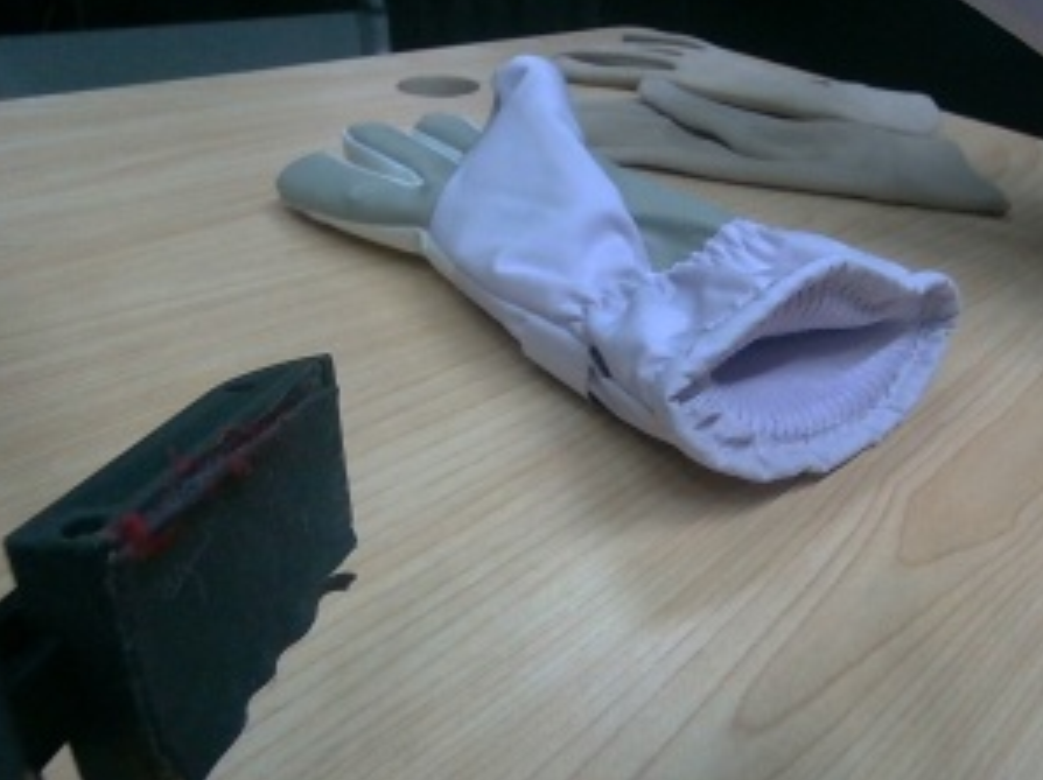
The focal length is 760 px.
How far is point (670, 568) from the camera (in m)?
0.166
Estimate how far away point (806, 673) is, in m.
0.147
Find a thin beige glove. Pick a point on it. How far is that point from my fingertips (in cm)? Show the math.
Where the fingertips would meet: pixel (702, 414), depth ≈ 11.4 cm
Thin beige glove: pixel (768, 89), depth ≈ 45.1 cm
Ahead = object depth - fingertip depth = 45.1 - 11.4 = 33.7 cm
Right of the fingertips ≈ 6.8 cm
Down from the fingertips ≈ -17.1 cm
Total distance = √(ahead² + right² + down²) = √(33.7² + 6.8² + (-17.1)²) = 38.4 cm
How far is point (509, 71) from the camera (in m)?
0.269
